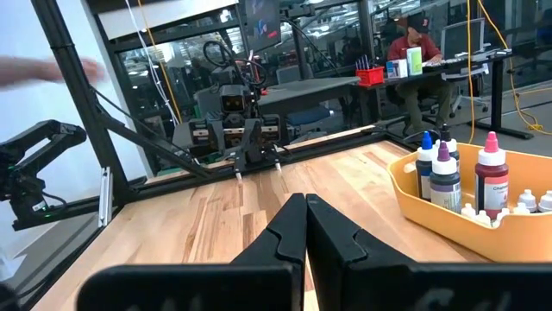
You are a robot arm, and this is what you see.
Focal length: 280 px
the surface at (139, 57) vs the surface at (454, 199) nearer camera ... surface at (454, 199)
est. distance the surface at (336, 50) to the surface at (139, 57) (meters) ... 2.47
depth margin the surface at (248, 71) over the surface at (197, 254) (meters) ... 0.17
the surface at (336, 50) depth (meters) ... 3.44
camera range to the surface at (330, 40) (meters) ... 3.41
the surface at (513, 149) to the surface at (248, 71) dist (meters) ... 2.70
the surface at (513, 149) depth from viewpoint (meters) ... 2.36
